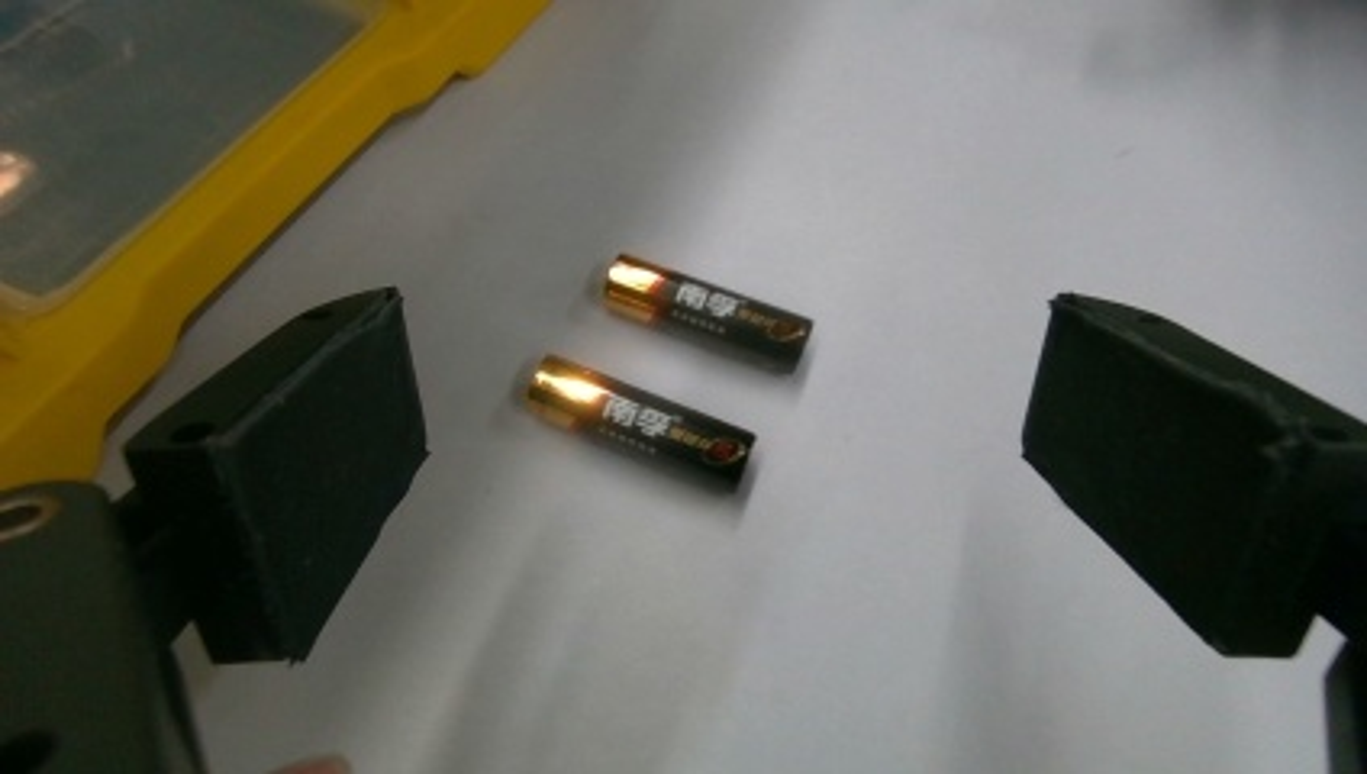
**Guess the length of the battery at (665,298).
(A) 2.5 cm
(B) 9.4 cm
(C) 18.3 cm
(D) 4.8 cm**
(D) 4.8 cm

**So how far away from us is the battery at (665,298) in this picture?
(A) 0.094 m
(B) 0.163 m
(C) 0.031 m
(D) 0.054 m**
(B) 0.163 m

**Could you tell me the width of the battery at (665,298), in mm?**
12 mm

